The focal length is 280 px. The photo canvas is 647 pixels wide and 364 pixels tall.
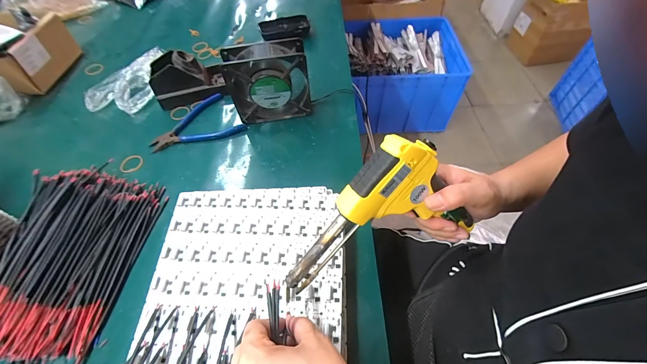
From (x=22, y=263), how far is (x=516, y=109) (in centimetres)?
213.1

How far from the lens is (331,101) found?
0.50 m

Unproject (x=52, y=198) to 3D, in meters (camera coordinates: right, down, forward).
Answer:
(-0.369, 0.023, 0.384)

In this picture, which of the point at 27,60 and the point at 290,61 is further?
the point at 27,60

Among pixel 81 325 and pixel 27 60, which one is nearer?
pixel 81 325

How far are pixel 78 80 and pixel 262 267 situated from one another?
630mm

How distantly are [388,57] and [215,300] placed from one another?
1412 millimetres

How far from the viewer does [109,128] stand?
1.726ft

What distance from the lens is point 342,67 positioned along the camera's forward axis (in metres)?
0.55

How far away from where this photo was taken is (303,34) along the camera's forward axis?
620 millimetres

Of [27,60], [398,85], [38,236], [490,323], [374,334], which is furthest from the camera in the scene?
[398,85]

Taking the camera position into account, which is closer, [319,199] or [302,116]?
[319,199]

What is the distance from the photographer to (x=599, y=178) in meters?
0.19

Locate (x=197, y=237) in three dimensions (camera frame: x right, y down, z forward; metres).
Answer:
(-0.148, 0.065, 0.332)

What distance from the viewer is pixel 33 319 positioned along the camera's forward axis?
297mm

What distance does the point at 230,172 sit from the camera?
1.390ft

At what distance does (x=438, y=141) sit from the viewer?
1.60 metres

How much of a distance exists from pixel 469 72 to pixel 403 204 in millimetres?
1276

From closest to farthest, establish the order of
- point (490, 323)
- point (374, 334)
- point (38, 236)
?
point (490, 323), point (374, 334), point (38, 236)

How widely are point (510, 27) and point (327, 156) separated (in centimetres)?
243.2

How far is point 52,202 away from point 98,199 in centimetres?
5.9

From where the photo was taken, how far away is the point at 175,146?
18.23 inches

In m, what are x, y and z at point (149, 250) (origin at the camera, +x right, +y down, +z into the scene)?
(-0.225, 0.089, 0.365)
